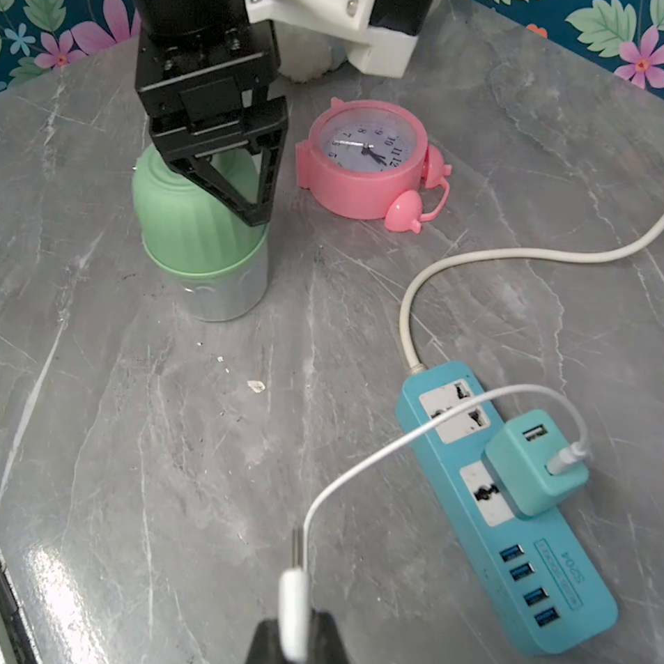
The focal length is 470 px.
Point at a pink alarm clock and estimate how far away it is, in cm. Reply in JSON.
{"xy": [365, 152], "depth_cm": 41.6}
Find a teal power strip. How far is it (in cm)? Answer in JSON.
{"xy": [555, 605], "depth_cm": 24.2}
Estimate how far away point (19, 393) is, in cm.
35.4
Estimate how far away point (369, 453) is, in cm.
31.8
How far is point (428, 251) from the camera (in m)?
0.40
